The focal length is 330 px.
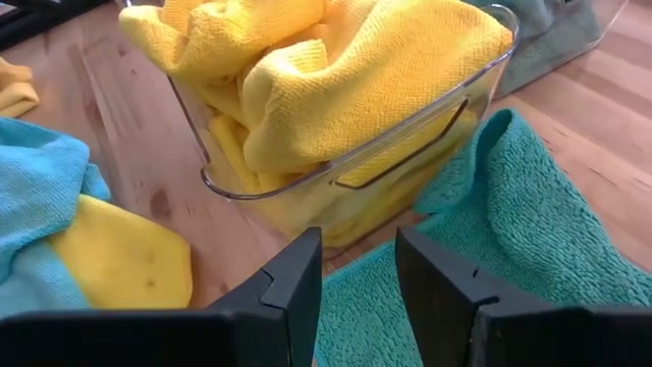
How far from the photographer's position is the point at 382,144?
6.04 inches

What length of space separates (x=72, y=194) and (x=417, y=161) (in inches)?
9.97

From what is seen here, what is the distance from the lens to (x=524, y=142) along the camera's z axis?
7.31 inches

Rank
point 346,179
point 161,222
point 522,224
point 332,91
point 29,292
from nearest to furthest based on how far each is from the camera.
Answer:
point 332,91 < point 346,179 < point 522,224 < point 29,292 < point 161,222

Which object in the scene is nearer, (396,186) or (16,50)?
(396,186)

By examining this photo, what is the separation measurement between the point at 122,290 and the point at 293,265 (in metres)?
0.22

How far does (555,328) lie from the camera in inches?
1.63

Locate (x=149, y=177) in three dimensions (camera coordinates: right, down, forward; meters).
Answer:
(-0.166, -0.007, 0.302)

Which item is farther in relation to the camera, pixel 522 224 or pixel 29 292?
pixel 29 292

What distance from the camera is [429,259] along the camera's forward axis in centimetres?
8.0

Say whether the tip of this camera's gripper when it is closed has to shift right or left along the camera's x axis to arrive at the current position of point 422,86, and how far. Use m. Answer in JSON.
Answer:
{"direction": "right", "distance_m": 0.032}

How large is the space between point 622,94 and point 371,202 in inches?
8.99

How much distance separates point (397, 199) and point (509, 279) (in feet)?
0.26

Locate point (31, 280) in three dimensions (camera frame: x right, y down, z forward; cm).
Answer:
(-19.9, 6.3, 21.8)

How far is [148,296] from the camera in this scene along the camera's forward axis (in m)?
0.23

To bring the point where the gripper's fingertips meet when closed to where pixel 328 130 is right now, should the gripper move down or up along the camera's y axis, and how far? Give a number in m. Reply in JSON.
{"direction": "up", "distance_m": 0.042}

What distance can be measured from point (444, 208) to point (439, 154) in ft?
0.11

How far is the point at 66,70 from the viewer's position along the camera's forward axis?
0.43 m

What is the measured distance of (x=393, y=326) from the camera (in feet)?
0.64

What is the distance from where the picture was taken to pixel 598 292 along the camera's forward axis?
16.4 centimetres

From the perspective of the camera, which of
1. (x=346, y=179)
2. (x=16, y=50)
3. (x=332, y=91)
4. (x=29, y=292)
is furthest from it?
(x=16, y=50)

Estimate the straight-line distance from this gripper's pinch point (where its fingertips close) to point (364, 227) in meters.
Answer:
0.12

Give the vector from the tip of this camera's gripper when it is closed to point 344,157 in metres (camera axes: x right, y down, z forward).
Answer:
(-0.005, -0.031, 0.040)

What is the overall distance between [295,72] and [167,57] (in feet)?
0.38

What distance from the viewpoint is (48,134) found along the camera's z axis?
321 millimetres

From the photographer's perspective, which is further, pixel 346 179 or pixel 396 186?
pixel 396 186

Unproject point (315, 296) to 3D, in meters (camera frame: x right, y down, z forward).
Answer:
(-0.004, 0.029, 0.087)
